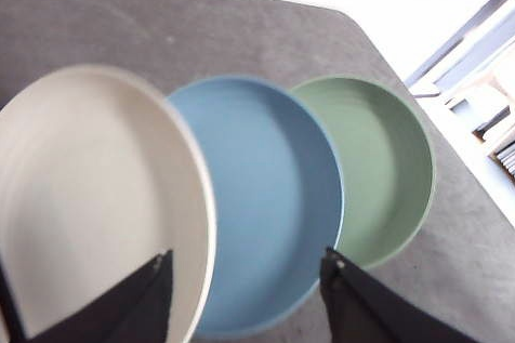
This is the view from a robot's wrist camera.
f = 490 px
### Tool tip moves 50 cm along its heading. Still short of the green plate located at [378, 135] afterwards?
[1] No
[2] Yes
[1]

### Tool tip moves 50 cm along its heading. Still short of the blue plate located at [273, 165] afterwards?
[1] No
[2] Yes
[1]

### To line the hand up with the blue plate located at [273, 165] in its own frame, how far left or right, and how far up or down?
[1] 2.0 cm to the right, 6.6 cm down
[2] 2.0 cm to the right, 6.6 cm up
[1]

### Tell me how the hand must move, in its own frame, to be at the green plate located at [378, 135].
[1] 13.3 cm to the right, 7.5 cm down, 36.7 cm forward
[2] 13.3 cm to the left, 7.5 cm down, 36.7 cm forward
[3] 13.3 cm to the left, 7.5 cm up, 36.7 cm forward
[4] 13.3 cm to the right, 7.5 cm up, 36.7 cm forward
[1]

